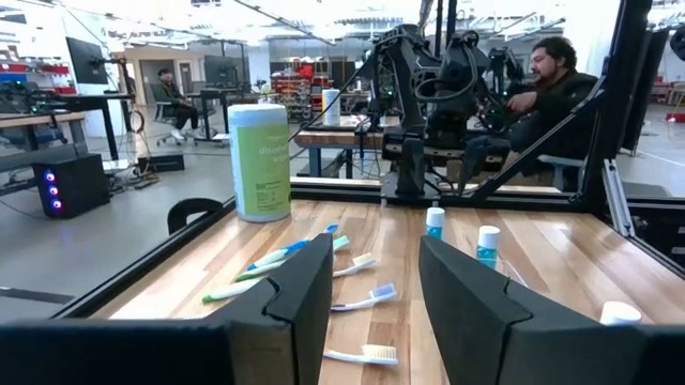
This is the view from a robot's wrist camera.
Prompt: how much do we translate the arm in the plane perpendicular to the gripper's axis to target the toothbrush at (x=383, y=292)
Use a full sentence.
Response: To point right at the toothbrush at (x=383, y=292), I need to shift 4.4 cm right and 24.2 cm down.

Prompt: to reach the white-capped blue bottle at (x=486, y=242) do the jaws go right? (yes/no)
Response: yes

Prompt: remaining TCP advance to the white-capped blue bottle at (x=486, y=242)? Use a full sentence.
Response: The gripper's remaining advance to be level with the white-capped blue bottle at (x=486, y=242) is 30.8 cm.

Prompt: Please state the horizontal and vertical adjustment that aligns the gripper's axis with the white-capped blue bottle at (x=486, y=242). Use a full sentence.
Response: The in-plane displacement from the gripper axis to the white-capped blue bottle at (x=486, y=242) amounts to 17.4 cm right and 15.6 cm down.

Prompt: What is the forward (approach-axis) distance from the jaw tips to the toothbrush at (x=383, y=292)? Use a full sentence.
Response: The along-axis distance from the fingertips to the toothbrush at (x=383, y=292) works out to 31.9 cm.

